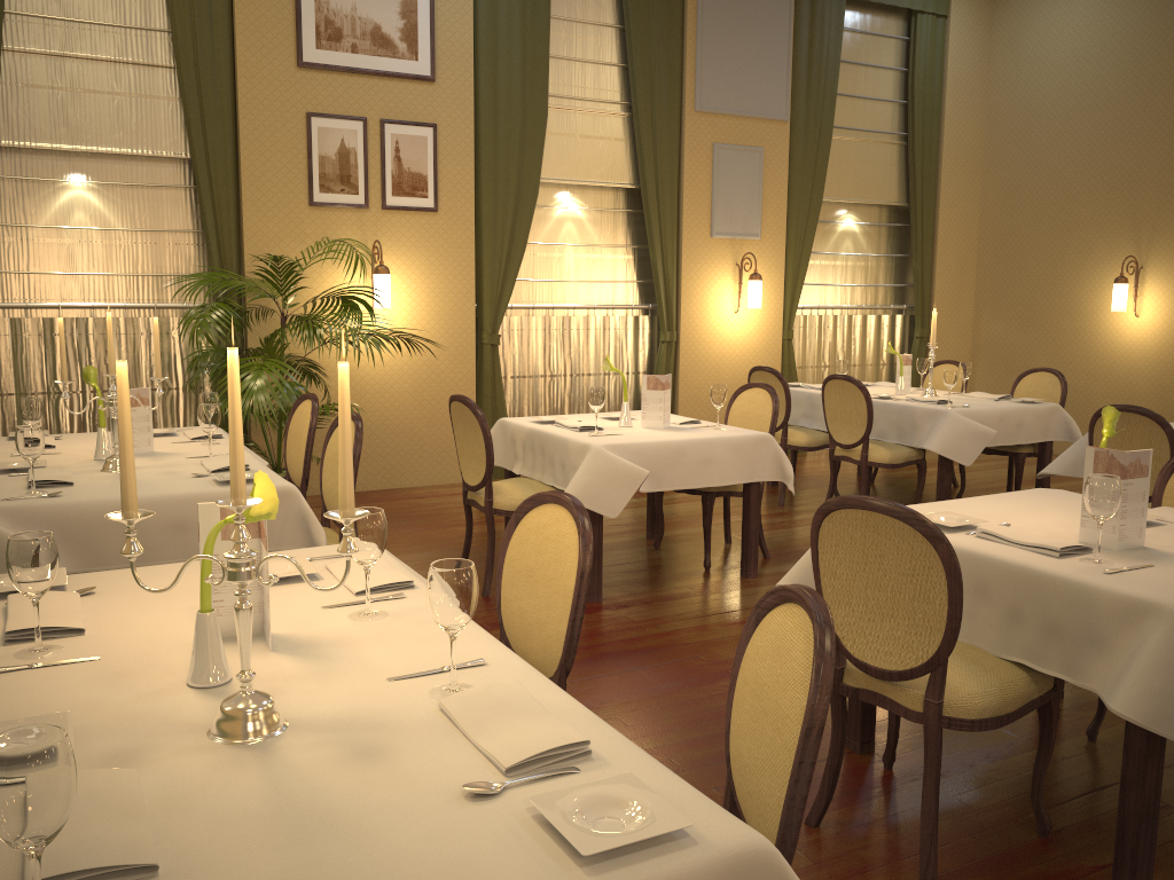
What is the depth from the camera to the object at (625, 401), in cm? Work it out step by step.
Opposite edges: (607, 355), (626, 427)
True span across the line of sight ≈ 38.2 cm
Span in the image = √((626 - 607)² + (427 - 355)²) = 74 px
Focal length ≈ 1020 px
Distance = focal length × true span / span in the image = 1020 × 38.2 / 74 = 526.5 cm
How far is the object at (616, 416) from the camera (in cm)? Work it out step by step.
Opposite edges: (602, 413), (639, 411)
True span across the line of sight ≈ 20.1 cm
Span in the image = √((639 - 602)² + (413 - 411)²) = 37 px
Distance = focal length × true span / span in the image = 1020 × 20.1 / 37 = 554.1 cm
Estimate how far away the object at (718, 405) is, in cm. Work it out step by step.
Opposite edges: (718, 383), (718, 430)
True span across the line of sight ≈ 23.6 cm
Span in the image = 430 - 383 = 47 px
Distance = focal length × true span / span in the image = 1020 × 23.6 / 47 = 512.2 cm
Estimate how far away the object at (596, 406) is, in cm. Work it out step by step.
Opposite edges: (596, 384), (596, 435)
True span across the line of sight ≈ 25.1 cm
Span in the image = 435 - 384 = 51 px
Distance = focal length × true span / span in the image = 1020 × 25.1 / 51 = 502.0 cm
